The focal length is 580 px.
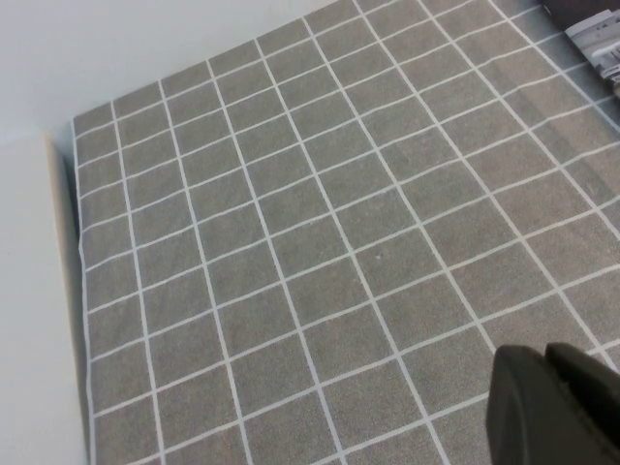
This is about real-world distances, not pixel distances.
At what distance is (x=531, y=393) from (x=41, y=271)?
0.440 meters

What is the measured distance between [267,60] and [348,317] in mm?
282

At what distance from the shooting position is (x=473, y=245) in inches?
14.60

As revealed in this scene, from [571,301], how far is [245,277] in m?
0.204

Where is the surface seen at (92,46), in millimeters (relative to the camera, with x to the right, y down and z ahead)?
(-189, -172, 521)

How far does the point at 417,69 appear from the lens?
480mm

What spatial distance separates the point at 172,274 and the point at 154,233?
45mm

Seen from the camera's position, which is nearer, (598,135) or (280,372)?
(280,372)

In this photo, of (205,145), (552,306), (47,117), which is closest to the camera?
(552,306)

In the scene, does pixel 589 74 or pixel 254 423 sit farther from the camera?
pixel 589 74

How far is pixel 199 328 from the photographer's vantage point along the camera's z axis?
38.8 centimetres

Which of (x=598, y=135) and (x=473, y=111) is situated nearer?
(x=598, y=135)

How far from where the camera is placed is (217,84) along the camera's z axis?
1.763ft

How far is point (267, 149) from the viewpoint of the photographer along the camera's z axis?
1.547 ft

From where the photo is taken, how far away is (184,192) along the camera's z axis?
468mm

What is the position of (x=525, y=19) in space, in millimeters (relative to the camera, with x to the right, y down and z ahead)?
(178, -179, 478)

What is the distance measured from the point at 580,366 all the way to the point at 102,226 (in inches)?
16.76

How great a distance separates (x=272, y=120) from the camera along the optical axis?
0.490 meters

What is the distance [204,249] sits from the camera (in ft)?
1.401

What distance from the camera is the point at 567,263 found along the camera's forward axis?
347 millimetres

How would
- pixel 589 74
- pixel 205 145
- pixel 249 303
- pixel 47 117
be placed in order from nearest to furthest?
pixel 249 303 < pixel 589 74 < pixel 205 145 < pixel 47 117

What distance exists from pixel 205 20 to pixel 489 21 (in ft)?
0.815

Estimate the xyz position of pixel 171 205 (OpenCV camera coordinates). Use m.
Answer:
(-0.106, -0.027, 0.463)
